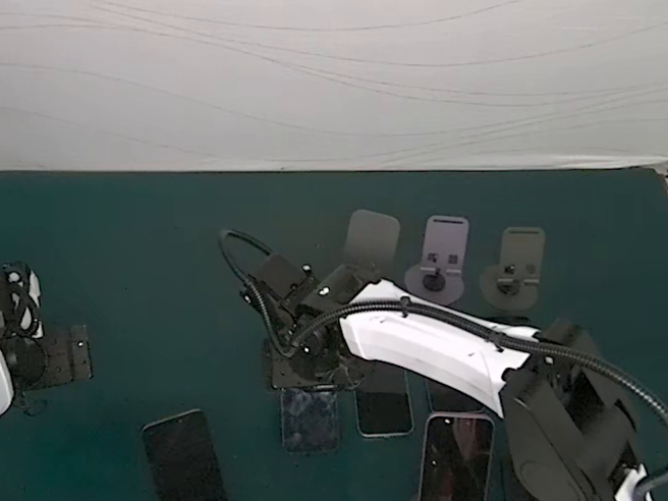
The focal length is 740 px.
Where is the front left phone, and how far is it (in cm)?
(195, 498), 78.8 cm
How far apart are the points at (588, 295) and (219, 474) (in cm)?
61.1
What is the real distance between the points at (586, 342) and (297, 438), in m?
0.441
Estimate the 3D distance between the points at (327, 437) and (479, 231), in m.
0.347
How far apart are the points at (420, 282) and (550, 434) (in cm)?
56.4
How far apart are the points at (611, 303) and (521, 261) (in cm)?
16.9
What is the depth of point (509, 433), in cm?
56.3
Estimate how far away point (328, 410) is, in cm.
93.3
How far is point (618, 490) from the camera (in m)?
0.588
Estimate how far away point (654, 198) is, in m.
1.236
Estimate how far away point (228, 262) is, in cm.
79.5
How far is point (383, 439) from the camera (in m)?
0.943
